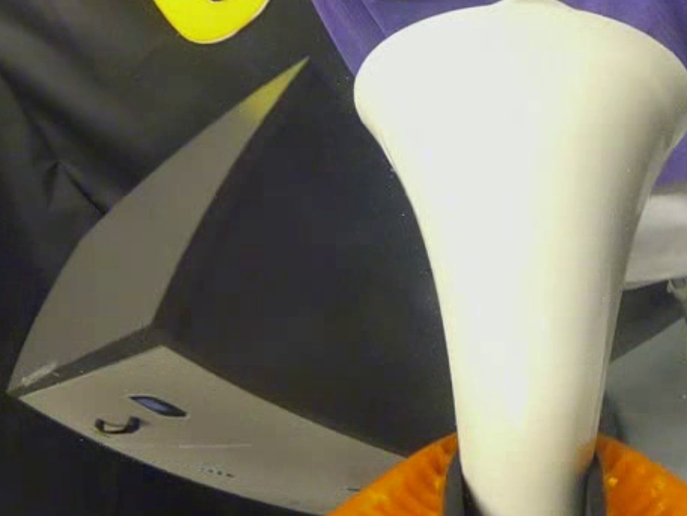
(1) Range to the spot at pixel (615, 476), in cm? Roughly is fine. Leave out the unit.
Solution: 10
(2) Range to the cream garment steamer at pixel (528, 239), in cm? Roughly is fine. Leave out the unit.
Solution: 11
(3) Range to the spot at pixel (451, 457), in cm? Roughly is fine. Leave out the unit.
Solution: 12
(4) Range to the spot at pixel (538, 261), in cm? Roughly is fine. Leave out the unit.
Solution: 11
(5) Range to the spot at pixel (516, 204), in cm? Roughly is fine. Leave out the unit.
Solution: 11
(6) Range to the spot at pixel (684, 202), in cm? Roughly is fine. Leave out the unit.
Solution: 28
